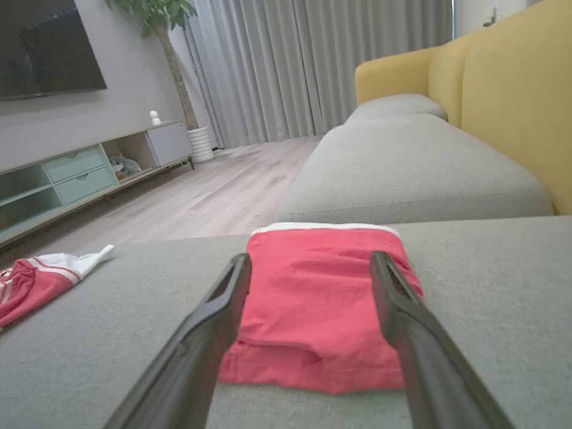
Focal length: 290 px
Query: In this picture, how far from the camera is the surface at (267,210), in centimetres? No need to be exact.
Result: ~164 cm
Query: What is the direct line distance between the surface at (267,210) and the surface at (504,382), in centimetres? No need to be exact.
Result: ~150 cm
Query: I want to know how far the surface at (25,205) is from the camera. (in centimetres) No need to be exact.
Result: ~203 cm
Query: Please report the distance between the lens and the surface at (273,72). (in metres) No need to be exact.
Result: ~3.59 m
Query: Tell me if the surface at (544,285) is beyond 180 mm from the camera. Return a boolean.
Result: True
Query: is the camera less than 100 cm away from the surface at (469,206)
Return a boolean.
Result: True
